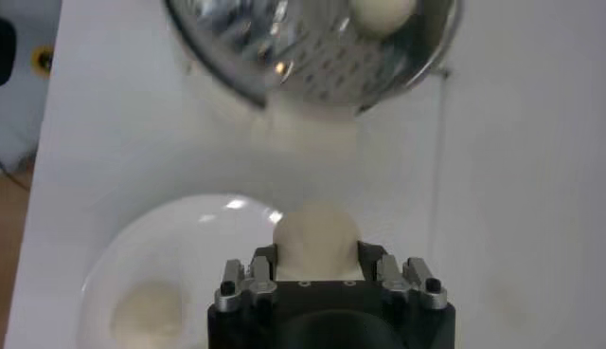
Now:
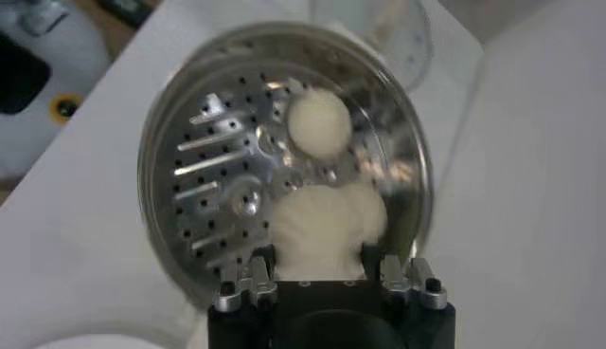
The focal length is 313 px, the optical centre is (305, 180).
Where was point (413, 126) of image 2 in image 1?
out of view
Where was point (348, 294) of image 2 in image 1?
on the gripper
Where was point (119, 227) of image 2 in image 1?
[158, 109]
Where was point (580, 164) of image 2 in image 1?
out of view
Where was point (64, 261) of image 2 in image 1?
[124, 152]
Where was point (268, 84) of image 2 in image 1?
out of view
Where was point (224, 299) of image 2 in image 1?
on the gripper
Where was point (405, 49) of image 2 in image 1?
out of view
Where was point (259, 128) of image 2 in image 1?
out of view
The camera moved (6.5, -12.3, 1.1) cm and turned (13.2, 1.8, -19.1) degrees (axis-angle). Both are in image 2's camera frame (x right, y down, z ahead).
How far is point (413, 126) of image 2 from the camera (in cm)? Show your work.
In image 1: out of view, so can't triangulate
Depth ≈ 35.2 cm
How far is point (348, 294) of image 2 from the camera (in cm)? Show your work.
In image 1: it moves with the camera, so can't triangulate
Depth ≈ 15.4 cm
